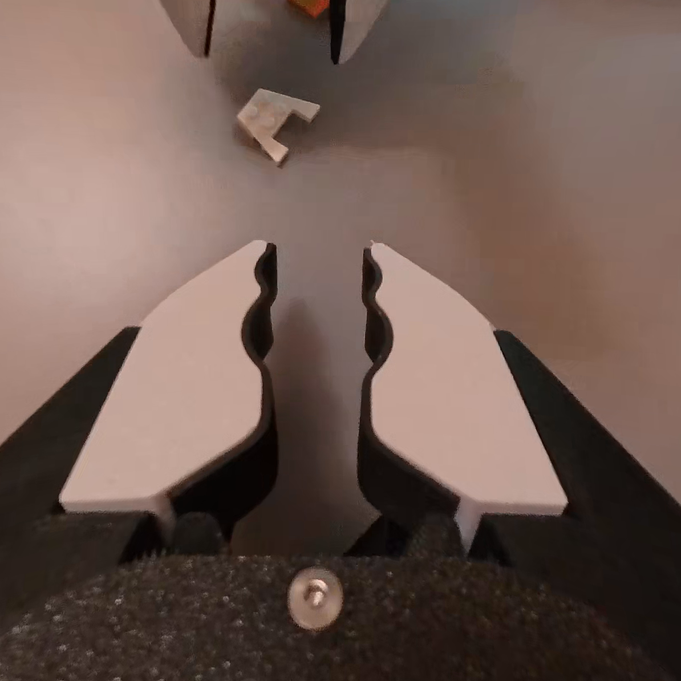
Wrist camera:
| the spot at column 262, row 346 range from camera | 0.106 meters |
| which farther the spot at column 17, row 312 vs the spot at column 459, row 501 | the spot at column 17, row 312 |
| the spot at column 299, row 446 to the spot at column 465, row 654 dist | 0.111 meters |
